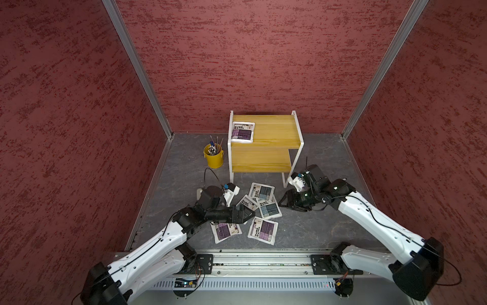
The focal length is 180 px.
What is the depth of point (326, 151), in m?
1.150
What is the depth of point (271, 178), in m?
1.026
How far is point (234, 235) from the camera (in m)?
0.827
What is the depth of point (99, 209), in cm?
68.7
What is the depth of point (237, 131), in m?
0.763
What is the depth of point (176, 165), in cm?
107.4
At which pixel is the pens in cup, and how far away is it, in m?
(213, 150), 0.925 m
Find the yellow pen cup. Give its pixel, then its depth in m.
(215, 161), 1.027 m
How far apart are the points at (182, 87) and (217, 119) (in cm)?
27.3
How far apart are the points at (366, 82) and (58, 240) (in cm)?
141.7
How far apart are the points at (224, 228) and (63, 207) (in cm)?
56.0
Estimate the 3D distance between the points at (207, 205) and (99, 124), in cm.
51.7
